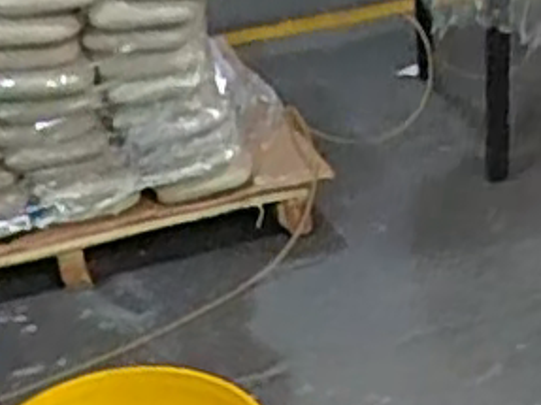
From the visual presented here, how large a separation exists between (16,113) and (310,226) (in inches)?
24.44

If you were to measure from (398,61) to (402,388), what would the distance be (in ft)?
4.330

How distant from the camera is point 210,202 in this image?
7.223 ft

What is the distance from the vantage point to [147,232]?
7.145 feet

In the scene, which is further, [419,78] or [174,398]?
[419,78]

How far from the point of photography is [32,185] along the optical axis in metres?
2.135

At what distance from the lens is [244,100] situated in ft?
8.582

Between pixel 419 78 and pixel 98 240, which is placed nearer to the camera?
pixel 98 240

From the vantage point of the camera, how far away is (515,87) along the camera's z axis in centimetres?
242.5

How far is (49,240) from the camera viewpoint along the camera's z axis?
2168mm

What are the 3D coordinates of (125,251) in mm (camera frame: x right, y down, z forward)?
(-297, 100, 2210)

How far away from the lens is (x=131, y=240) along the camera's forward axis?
219.6 cm

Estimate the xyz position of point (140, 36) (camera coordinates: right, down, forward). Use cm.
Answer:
(-24.1, -30.5, 200.7)

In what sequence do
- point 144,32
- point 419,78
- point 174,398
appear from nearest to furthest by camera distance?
point 174,398
point 144,32
point 419,78

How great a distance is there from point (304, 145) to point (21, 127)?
628mm

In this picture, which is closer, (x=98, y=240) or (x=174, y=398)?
(x=174, y=398)

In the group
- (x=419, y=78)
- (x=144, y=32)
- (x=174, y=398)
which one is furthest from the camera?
(x=419, y=78)

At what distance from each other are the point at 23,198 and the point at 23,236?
0.077 meters

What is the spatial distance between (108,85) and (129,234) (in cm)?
30.3

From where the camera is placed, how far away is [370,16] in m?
2.821

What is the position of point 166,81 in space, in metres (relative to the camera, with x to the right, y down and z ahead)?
(-0.199, -0.230, 2.083)

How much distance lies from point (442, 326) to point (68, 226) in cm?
77.6

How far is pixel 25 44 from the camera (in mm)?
2022
